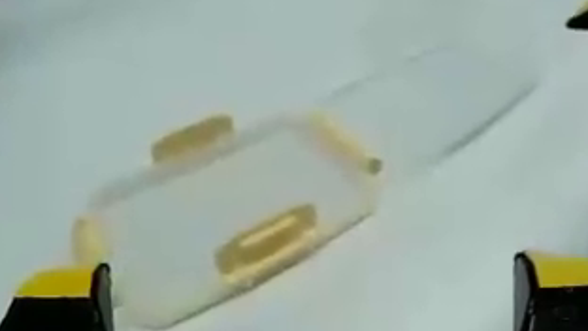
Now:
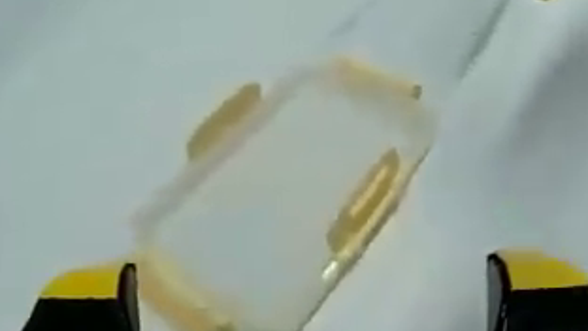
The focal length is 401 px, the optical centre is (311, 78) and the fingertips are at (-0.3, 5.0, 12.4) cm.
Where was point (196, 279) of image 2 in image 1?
[116, 254]
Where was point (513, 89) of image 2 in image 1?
[477, 190]
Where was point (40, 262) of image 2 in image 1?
[18, 199]
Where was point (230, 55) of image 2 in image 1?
[241, 88]
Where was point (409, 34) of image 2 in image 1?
[401, 113]
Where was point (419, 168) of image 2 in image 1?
[349, 231]
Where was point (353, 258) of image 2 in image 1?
[241, 286]
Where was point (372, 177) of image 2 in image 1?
[273, 222]
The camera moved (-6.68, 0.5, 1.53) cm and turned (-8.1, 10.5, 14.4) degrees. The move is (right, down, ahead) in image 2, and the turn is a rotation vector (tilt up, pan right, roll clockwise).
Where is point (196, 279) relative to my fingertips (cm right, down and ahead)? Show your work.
Same point in image 1: (116, 254)
Lens distortion: too large to triangulate
Estimated depth ≈ 18.1 cm
Right of the camera ≈ -5.9 cm
Down from the camera ≈ 10.3 cm
Offset = (right, down, depth) - fingertips = (-5.9, 10.3, 18.1) - (-0.3, 5.0, 12.4) = (-5.6, 5.3, 5.7) cm
Between the fingers? no
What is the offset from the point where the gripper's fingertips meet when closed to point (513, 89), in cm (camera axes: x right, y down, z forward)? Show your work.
Same point in image 1: (477, 190)
Lens distortion: noticeable, but triangulation still works here
Corrected for the turn = (477, 190) rotated by (8.1, -10.5, -14.4) degrees = (408, 94)
Disparity in x = 408 - 513 = -105 px
Pixels from centre = 408 - 311 = 97 px
Depth = (focal length · move right - pixels from centre · move ahead) / disparity = (401 · (-6.68) - 97 · 1.53) / (-105) = (-2678.68 - 148.41) / (-105) = -2827.09 / (-105) = 26.9 cm
Right of the camera ≈ 14.8 cm
Down from the camera ≈ 0.8 cm
Offset = (right, down, depth) - fingertips = (14.8, 0.8, 26.9) - (-0.3, 5.0, 12.4) = (15.1, -4.2, 14.5) cm
Between the fingers? no
